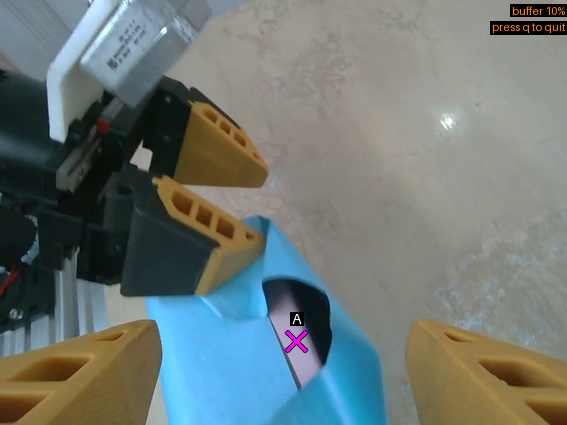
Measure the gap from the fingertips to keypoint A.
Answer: 7.0 cm in a straight line.
